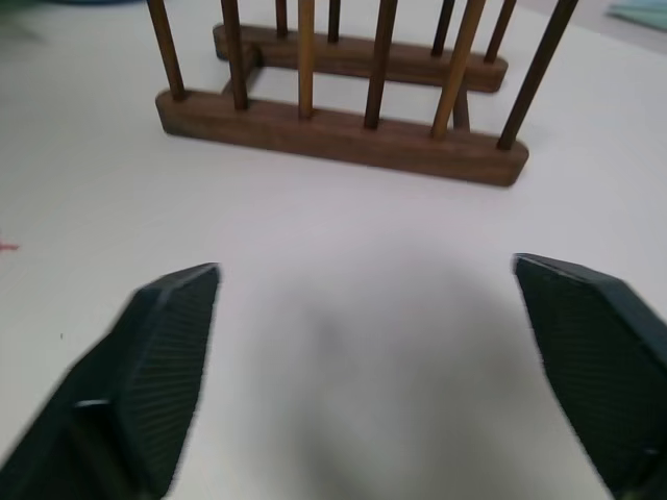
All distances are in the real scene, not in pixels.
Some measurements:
line length the point at <378, 380> to the point at <196, 108>	6.9 in
camera proximity the point at <372, 86> vs the point at <323, 476>	The point at <323, 476>
the point at <196, 108> to the point at <520, 97> depth separation	1.2 in
camera depth of the point at <362, 295>	6.5 in
the point at <378, 380> depth	5.7 in
the point at <283, 56> z distance from camera	11.5 in
